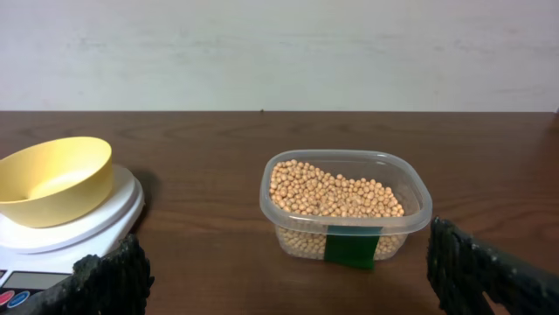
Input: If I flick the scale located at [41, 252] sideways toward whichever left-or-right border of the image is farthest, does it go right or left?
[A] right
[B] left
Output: [A] right
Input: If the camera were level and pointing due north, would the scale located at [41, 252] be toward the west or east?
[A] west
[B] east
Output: [A] west
